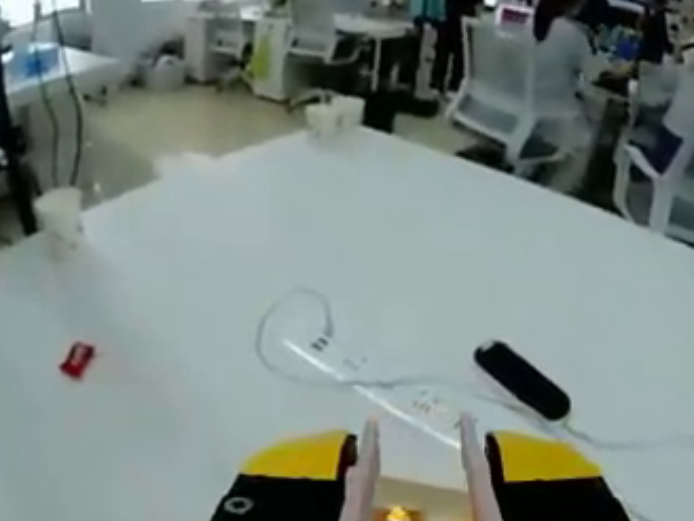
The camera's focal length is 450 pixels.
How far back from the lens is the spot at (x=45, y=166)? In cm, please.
214.9 centimetres

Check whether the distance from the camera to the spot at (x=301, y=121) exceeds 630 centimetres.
no

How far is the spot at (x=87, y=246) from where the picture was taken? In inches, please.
23.3 inches

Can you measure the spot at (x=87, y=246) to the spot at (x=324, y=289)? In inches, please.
14.5 inches

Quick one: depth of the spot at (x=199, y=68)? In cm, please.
423.2 centimetres

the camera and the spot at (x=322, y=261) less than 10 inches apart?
no

